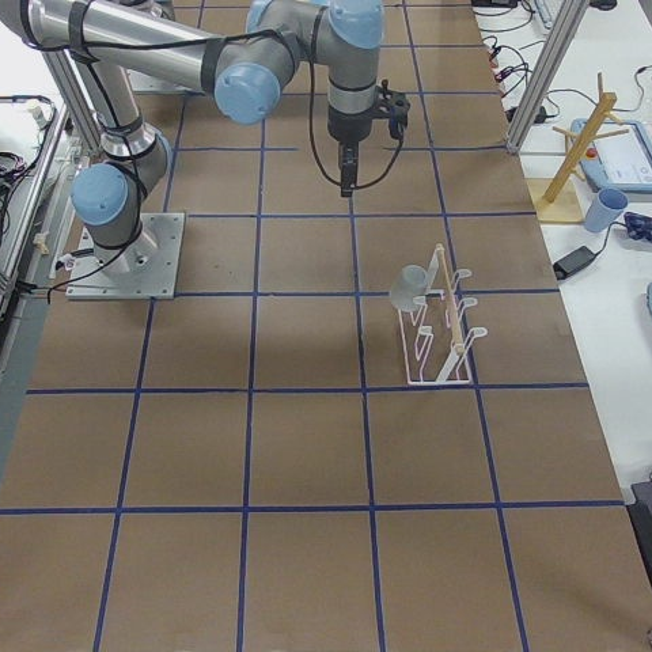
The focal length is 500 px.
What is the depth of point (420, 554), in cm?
90.3
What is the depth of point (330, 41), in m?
0.695
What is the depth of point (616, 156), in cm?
144.6
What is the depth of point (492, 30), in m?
1.825
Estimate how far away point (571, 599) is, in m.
0.866
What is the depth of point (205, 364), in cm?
109.2
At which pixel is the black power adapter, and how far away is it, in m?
(583, 256), 1.296 m
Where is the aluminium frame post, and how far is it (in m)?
(552, 63), 1.173 m
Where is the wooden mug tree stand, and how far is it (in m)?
(558, 198), 1.400 m
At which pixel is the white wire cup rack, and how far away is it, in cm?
(436, 340), 111.3 cm
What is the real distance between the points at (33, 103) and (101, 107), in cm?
182.6
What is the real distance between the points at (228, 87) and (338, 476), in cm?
70.6
